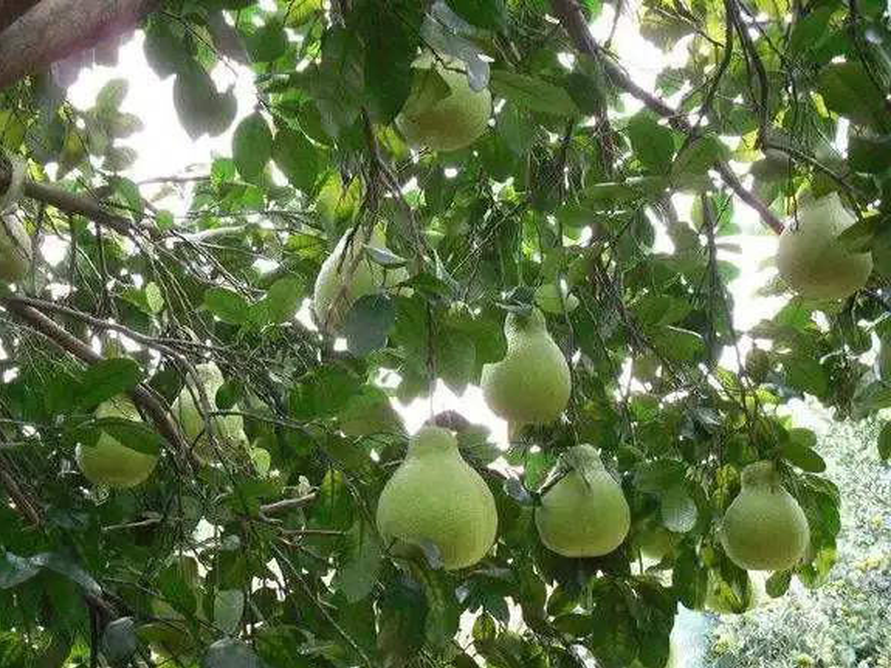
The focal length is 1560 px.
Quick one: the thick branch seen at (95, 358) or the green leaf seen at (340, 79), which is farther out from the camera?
thick branch
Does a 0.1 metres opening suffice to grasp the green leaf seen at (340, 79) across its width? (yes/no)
yes
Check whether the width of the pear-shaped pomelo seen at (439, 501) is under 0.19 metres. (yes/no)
yes
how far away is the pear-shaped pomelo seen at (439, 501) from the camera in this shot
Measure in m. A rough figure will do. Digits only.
2.0
